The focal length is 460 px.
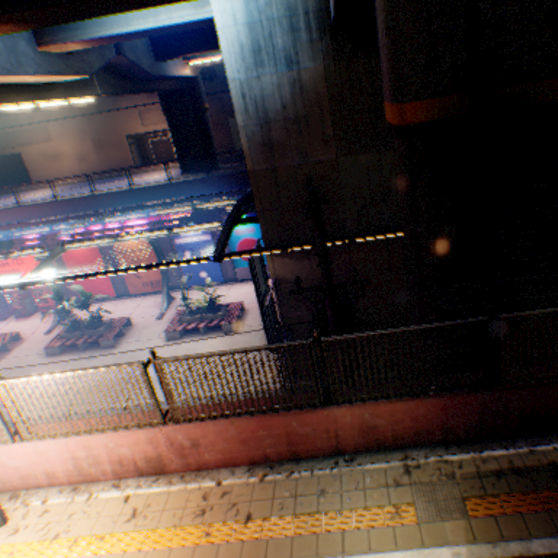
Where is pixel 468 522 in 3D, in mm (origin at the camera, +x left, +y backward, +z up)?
(-2544, -5886, -3252)

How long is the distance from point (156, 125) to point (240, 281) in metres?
25.3

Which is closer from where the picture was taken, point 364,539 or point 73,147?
point 364,539

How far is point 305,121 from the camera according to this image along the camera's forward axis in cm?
1613

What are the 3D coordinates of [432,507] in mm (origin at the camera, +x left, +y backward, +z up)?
(-2157, -6215, -3199)

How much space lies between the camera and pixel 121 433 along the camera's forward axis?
25.2ft

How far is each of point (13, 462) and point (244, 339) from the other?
16595 mm

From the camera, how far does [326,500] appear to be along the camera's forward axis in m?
6.75

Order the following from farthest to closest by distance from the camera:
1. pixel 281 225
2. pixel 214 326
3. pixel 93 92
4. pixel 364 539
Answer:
pixel 214 326 > pixel 93 92 > pixel 281 225 > pixel 364 539

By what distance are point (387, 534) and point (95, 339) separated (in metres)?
23.6

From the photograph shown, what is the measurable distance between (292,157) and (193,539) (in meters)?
12.9

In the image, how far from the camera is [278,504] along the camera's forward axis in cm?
688

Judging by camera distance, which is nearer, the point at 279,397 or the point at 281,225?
the point at 279,397

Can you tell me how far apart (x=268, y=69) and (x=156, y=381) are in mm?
14595

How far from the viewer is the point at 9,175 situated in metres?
54.8

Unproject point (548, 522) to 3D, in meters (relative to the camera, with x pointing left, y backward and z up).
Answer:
(-3.51, -5.61, -3.16)

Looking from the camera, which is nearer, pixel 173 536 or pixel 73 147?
pixel 173 536

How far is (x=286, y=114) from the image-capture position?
1611 cm

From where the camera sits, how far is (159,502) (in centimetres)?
747

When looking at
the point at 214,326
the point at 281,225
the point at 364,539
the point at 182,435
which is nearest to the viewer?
the point at 364,539

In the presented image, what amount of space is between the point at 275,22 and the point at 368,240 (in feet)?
26.0

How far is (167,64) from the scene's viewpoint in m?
28.4

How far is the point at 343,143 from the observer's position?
16.3m
